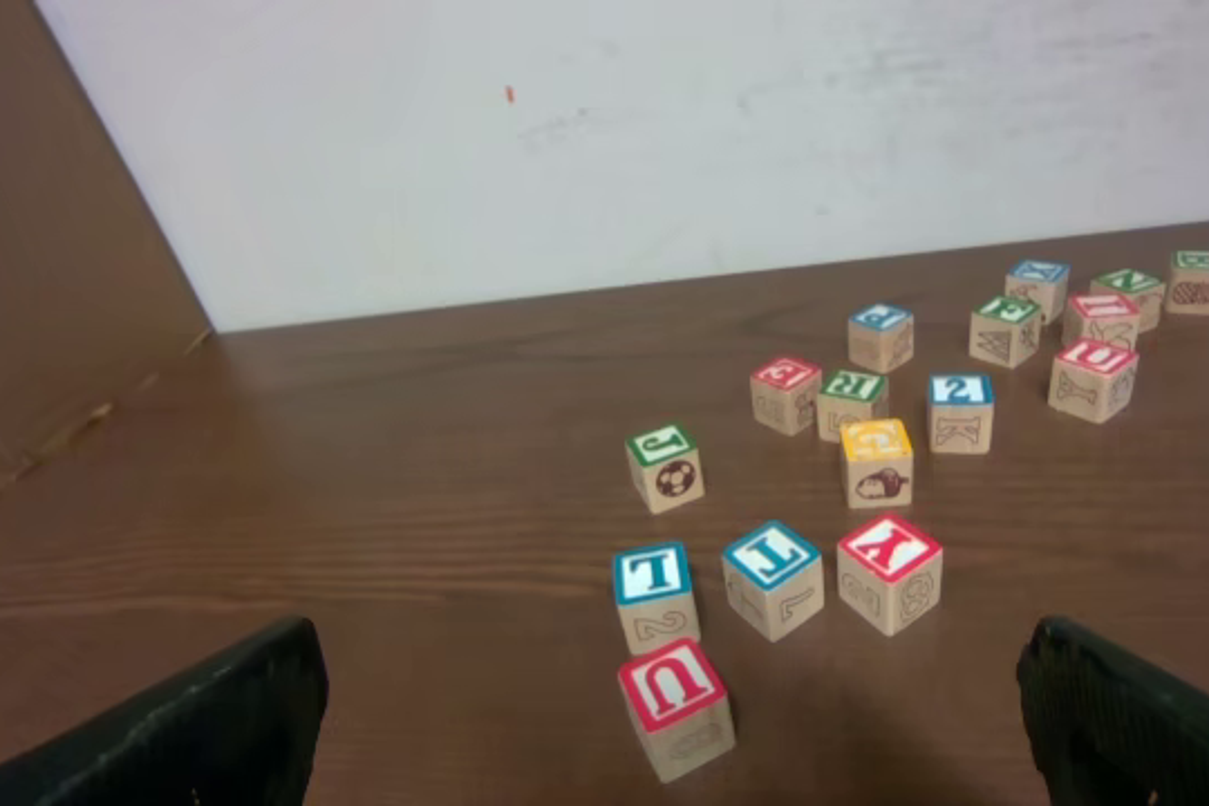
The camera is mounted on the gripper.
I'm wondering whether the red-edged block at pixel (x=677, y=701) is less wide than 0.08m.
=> Yes.
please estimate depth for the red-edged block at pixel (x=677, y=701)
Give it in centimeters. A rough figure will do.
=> 24cm.
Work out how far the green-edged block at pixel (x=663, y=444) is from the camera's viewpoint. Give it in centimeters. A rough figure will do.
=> 37cm.
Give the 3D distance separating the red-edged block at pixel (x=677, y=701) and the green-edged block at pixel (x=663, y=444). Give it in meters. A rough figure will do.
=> 0.15m.
